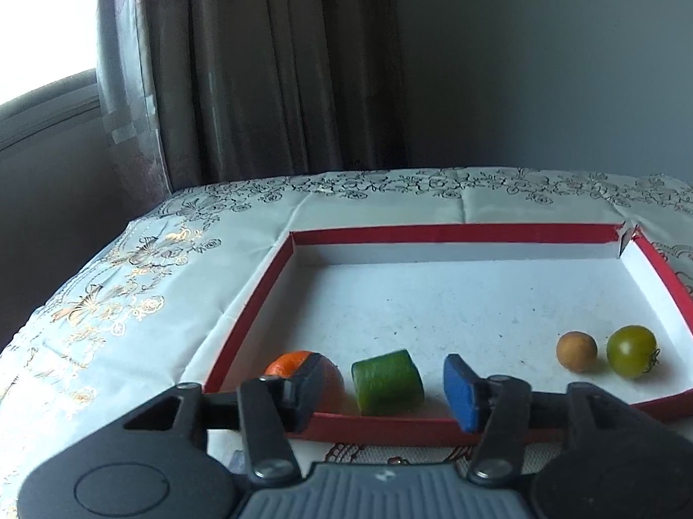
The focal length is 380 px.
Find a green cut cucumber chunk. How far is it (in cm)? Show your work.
Position in the image: (388, 382)
Endpoints: (355, 393), (420, 376)
Span in the image = sqrt((420 - 355)^2 + (393 - 376)^2) = 67 px
Actual span ≈ 3.5 cm
Depth = focal length * actual span / span in the image = 380 * 3.5 / 67 = 19.9 cm
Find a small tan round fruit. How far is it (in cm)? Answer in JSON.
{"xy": [576, 350], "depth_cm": 20.2}
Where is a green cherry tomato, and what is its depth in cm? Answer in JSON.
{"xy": [632, 351], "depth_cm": 18.8}
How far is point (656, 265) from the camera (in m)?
0.253
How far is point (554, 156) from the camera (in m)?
1.020
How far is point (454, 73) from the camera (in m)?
1.042
